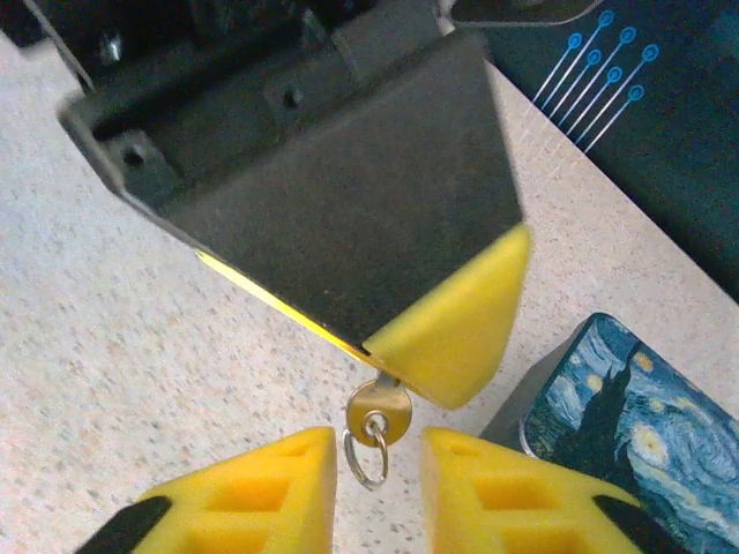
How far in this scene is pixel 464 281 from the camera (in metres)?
0.072

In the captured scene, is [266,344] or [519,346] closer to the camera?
[266,344]

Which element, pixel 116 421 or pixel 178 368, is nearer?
pixel 116 421

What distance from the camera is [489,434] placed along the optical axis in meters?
0.274

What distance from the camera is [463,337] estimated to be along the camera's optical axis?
0.256 ft

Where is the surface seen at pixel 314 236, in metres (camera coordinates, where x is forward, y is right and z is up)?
(0.066, -0.008, 0.007)

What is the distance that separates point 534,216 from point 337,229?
438mm

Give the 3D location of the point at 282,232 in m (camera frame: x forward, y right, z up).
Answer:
(0.065, -0.013, 0.007)

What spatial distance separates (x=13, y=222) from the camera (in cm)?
28.1

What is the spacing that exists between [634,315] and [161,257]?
0.410 metres

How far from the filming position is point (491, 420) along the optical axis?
30.6 centimetres

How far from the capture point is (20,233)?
0.278 metres

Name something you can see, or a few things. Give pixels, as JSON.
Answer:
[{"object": "key", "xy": [378, 410]}]

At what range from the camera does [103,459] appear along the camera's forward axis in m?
0.222

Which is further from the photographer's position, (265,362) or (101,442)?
(265,362)

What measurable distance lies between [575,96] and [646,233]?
213 mm

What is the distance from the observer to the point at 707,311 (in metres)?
0.465

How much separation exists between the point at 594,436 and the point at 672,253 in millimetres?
379
